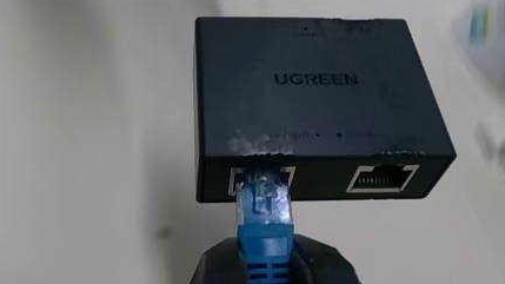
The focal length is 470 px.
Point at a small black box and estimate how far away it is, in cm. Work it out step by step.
Location: (324, 100)
Opposite edges: (196, 110), (437, 106)
Size in pixels = √((437 − 196)² + (110 − 106)²) = 241 px
Real size ≈ 5.4 cm
Depth = focal length × real size ÷ size in pixels = 470 × 5.4 ÷ 241 = 10.5 cm
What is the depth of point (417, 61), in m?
0.111
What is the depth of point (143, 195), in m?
0.160
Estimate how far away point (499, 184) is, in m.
0.354
